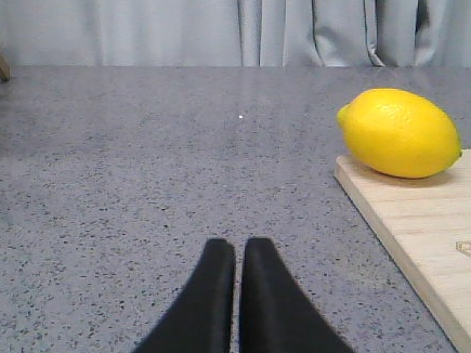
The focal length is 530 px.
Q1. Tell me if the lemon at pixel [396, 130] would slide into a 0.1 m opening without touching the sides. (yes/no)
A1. yes

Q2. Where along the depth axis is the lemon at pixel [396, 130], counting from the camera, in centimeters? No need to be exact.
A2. 38

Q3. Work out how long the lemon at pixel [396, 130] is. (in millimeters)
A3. 90

